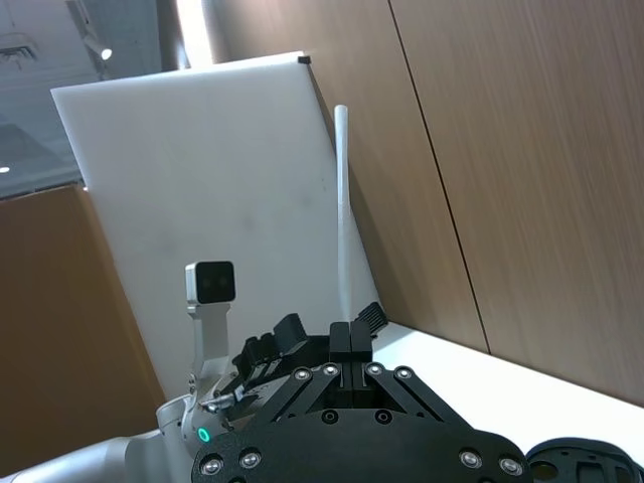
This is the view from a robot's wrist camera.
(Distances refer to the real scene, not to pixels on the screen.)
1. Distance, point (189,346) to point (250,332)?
0.135 m
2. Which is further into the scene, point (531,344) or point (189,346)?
point (189,346)
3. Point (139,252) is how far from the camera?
0.832 m
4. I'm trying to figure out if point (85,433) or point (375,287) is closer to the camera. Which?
point (85,433)
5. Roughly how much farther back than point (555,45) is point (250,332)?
0.502 m
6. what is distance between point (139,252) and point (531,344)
0.753 m
